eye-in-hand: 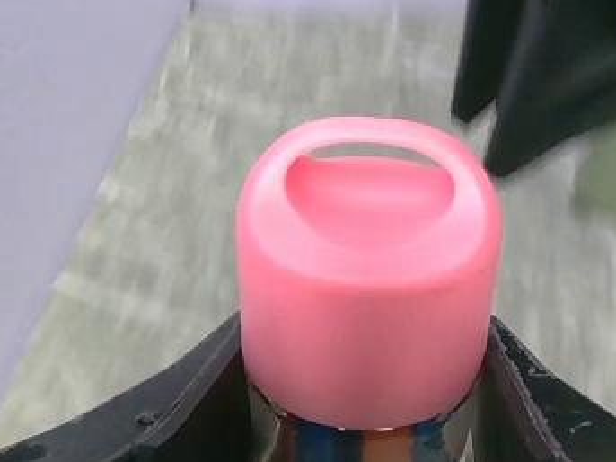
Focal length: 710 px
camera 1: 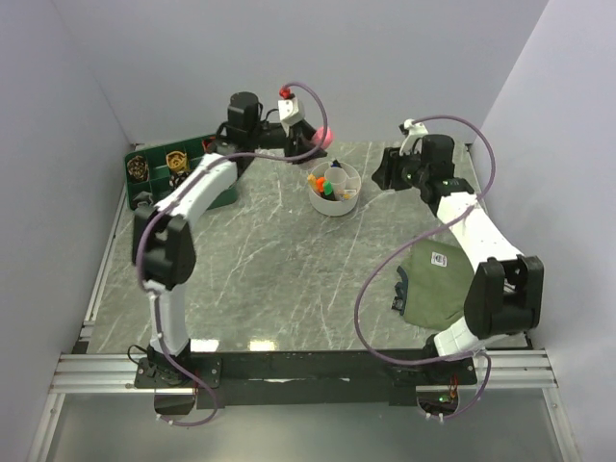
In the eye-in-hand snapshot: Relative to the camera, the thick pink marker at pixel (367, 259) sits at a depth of 10cm.
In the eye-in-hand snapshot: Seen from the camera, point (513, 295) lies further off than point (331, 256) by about 37cm.
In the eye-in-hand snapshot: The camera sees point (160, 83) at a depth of 68cm.
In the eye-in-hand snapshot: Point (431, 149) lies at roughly 12cm from the camera.
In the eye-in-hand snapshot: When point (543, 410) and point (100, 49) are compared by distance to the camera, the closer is point (543, 410).
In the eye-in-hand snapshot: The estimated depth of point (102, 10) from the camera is 61cm.
